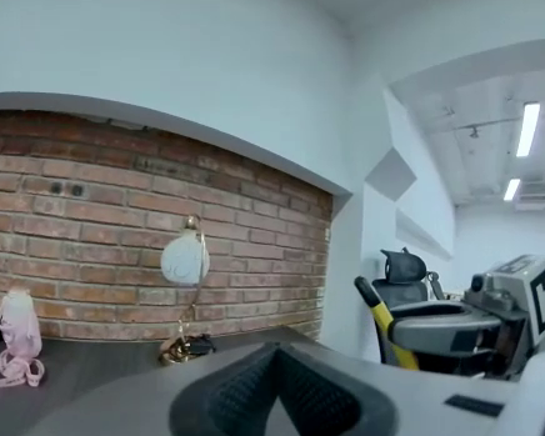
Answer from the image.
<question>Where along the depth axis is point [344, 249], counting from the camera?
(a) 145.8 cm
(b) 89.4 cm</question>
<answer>b</answer>
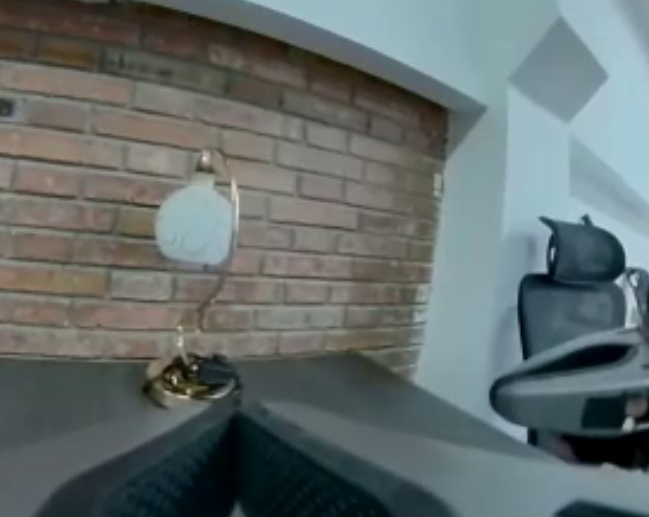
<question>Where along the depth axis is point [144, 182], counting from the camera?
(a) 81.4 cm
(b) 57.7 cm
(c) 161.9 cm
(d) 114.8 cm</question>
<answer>b</answer>
